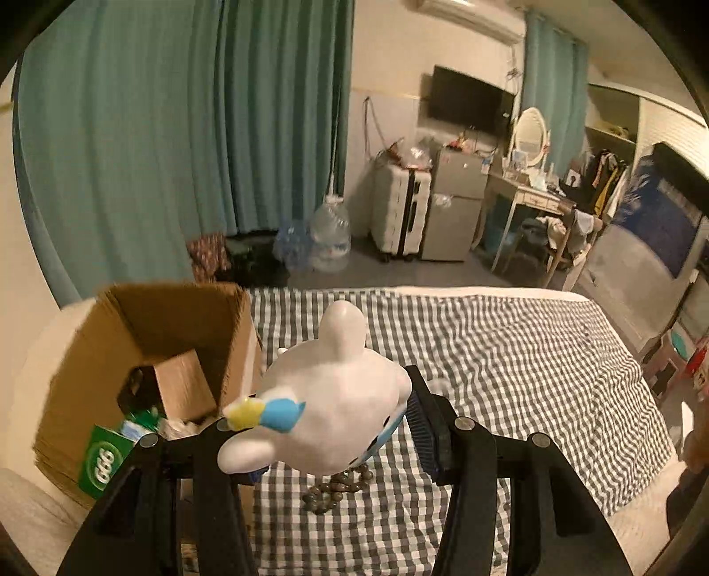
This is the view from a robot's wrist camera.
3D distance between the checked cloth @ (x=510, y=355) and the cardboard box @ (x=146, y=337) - 58 cm
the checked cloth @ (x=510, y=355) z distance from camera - 40 cm
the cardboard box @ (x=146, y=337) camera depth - 32 cm
